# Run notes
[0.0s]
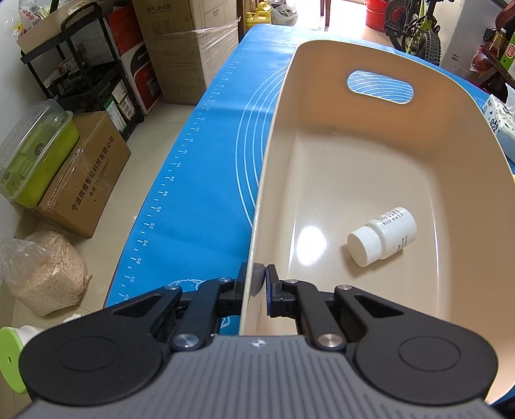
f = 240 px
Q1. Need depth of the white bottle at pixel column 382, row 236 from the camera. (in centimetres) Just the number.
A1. 18.6

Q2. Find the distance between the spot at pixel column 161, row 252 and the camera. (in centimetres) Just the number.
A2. 21.8

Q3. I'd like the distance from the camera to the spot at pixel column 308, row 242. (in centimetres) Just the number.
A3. 21.6

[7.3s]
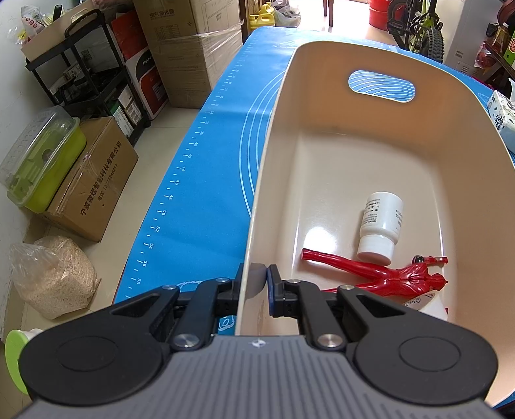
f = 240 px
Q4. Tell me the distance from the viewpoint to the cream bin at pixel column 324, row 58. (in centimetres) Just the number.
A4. 20.4

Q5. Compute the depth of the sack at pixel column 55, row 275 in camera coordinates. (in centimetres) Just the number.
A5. 52.0

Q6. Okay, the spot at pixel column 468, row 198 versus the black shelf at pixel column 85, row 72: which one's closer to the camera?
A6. spot at pixel column 468, row 198

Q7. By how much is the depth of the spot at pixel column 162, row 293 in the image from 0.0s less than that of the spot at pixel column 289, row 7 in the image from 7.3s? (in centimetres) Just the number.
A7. 113.6

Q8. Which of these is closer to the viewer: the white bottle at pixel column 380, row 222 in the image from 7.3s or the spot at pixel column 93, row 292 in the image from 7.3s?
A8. white bottle at pixel column 380, row 222 in the image from 7.3s

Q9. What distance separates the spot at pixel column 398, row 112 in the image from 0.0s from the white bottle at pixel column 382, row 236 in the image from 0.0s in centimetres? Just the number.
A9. 15.3

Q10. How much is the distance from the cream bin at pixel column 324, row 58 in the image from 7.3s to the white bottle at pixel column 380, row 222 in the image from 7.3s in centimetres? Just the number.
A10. 16.6

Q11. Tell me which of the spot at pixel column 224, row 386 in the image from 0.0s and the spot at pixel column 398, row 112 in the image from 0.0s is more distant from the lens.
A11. spot at pixel column 398, row 112 in the image from 0.0s

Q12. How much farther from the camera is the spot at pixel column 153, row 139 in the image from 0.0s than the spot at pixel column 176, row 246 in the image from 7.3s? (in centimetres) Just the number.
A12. 67.1

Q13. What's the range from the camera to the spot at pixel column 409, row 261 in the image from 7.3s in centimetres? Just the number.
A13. 19.8

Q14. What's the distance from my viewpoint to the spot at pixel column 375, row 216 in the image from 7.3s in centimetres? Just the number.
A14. 19.3

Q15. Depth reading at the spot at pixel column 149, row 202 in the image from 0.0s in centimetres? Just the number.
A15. 24.3

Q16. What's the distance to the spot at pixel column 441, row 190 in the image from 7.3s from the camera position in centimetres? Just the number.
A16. 22.3

